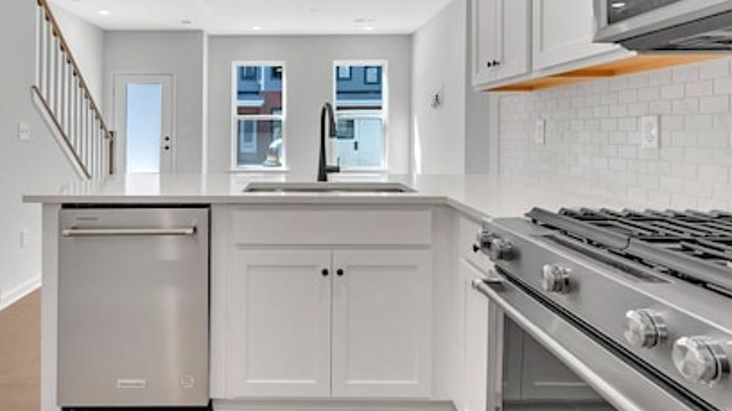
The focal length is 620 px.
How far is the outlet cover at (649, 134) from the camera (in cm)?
199.4
